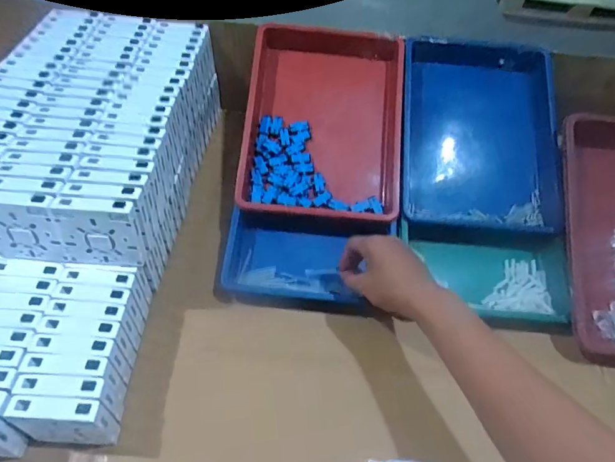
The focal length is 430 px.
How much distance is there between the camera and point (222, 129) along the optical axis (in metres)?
0.811

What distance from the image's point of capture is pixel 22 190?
1.557 feet

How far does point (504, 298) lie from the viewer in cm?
61.9

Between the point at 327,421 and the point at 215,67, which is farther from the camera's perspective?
the point at 215,67

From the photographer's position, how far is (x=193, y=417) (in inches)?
20.09

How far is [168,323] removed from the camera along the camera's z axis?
57.8 centimetres

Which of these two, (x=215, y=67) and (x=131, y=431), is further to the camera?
(x=215, y=67)

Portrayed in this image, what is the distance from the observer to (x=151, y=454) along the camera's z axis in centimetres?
47.9

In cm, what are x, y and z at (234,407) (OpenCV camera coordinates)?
(-8.9, 21.5, 52.5)

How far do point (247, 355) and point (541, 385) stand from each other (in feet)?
1.120

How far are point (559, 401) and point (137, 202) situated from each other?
45.3 centimetres

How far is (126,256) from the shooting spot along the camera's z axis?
0.512m

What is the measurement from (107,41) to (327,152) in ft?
1.214

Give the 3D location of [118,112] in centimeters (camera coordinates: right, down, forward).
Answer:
(-24.8, -15.6, 56.7)

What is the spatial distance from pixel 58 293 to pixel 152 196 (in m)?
0.153

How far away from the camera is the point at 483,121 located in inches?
27.15

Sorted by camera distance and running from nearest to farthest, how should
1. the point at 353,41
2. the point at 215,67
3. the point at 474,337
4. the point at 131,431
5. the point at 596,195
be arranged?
the point at 474,337, the point at 131,431, the point at 596,195, the point at 353,41, the point at 215,67

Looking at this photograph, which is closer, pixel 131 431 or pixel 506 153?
pixel 131 431

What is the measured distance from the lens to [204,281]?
24.35 inches

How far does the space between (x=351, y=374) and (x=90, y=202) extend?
1.212 feet

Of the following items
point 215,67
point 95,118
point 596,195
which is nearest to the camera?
point 95,118

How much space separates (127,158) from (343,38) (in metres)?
0.395

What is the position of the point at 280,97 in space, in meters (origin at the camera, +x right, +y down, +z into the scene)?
(-0.043, -0.214, 0.696)
